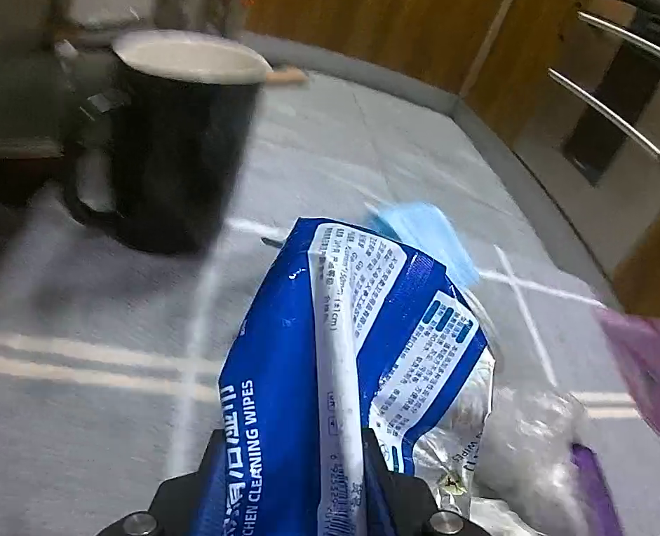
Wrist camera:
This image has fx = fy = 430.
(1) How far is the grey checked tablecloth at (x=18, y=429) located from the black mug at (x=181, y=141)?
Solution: 0.152 m
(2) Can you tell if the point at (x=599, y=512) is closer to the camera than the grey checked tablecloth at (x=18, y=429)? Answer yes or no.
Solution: no
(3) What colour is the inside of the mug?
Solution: The inside of the mug is off-white.
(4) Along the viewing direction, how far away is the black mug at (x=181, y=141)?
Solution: 0.196 m
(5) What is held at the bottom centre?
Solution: a pack of cleaning wipes
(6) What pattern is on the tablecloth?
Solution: It has pale lines crossing in a check pattern.
